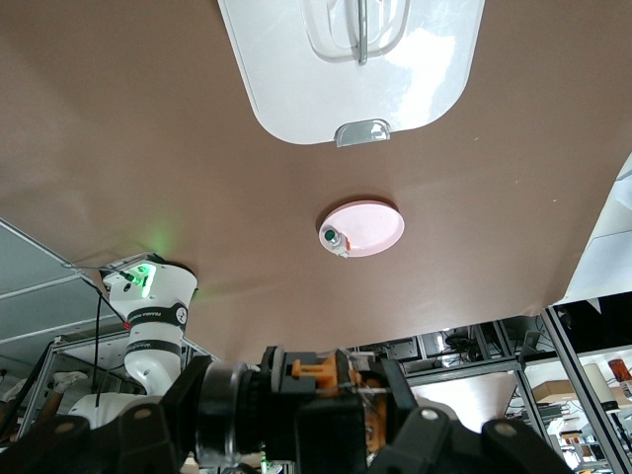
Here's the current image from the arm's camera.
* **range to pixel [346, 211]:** 778 mm
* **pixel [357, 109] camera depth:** 423 mm
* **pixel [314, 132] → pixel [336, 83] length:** 64 mm
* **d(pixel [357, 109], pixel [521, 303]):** 1055 mm
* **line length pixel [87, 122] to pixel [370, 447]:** 643 mm
